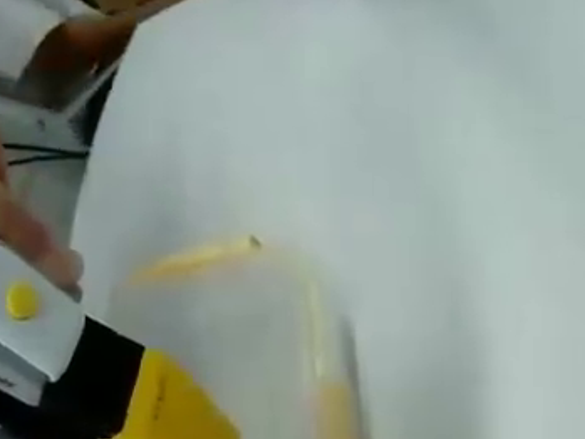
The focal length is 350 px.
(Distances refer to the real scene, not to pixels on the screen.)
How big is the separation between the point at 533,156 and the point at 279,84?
0.21 meters

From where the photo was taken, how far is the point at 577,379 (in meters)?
0.14

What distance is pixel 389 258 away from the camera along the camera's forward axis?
199mm

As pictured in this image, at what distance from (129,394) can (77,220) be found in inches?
11.56

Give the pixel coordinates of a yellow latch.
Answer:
(198,258)

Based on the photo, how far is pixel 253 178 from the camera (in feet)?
0.83

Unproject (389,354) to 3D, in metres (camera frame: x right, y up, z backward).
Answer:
(0.053, -0.071, -0.176)

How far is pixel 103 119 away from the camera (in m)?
0.37

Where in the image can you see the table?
[542,211]

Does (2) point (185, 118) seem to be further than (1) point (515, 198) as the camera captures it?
Yes

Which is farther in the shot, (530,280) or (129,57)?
(129,57)

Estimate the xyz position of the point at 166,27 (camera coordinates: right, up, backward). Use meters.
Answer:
(-0.167, 0.278, -0.426)

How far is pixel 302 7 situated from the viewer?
1.128 ft

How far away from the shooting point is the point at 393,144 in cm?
23.2

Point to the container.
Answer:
(257,413)

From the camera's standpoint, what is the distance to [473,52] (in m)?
0.25

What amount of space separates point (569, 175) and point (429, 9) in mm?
211

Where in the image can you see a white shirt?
(15, 20)

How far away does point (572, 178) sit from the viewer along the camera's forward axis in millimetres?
184

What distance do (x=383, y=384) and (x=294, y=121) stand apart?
0.636ft

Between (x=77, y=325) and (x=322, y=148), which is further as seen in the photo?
(x=322, y=148)
